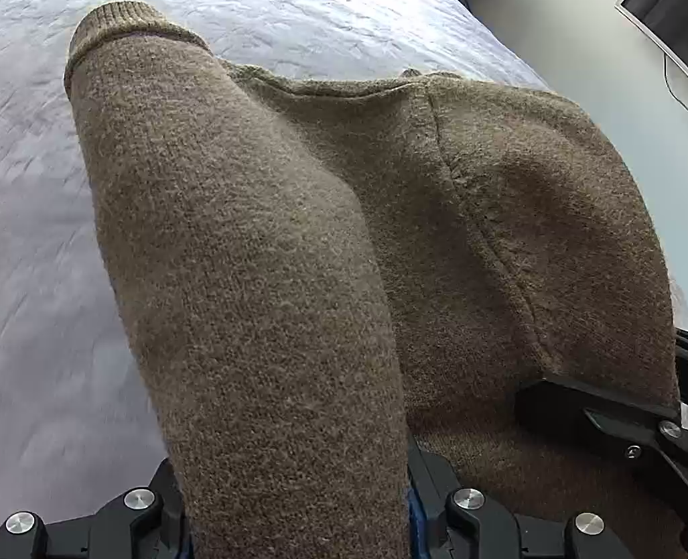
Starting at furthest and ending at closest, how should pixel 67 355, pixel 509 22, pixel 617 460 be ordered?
pixel 509 22, pixel 67 355, pixel 617 460

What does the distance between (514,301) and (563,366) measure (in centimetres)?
2.6

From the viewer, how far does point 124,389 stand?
0.592ft

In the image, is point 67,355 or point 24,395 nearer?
point 24,395

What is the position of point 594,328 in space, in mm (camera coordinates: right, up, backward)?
(79, -14, -112)

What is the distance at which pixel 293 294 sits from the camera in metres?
0.078

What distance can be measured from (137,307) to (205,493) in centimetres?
4.2

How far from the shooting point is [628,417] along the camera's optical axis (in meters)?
0.092

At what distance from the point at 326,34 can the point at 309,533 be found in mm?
522

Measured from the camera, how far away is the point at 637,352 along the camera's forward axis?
0.352 ft

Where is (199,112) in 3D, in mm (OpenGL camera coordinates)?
(-35, 43, -94)

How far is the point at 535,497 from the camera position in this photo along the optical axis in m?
0.113

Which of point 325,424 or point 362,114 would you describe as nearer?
point 325,424

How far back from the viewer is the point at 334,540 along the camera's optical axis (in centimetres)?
6.2

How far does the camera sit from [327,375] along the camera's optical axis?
0.244 ft

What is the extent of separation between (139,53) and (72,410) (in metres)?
0.163

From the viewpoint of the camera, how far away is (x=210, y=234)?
79 mm

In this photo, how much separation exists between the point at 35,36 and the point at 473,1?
1949 mm

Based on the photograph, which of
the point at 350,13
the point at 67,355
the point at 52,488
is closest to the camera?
the point at 52,488

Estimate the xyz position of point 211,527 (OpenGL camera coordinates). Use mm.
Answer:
(-23, -44, -61)

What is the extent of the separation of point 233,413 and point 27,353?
17.3 cm

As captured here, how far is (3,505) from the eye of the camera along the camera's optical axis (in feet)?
0.394

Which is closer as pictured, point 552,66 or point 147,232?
point 147,232
